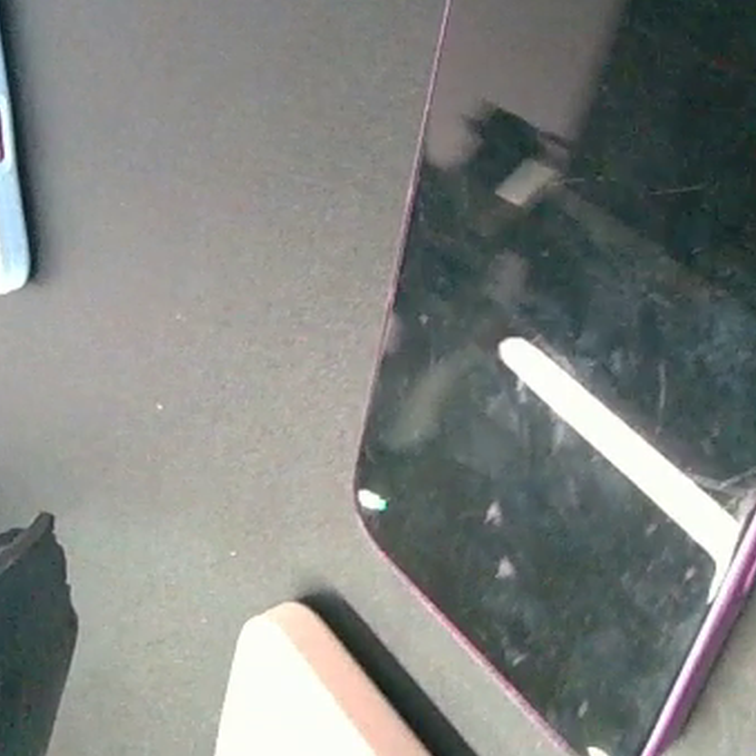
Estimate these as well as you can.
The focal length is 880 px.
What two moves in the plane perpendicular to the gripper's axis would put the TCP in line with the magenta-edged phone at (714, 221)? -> right 33 mm, up 30 mm
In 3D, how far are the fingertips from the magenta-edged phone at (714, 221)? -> 53 mm
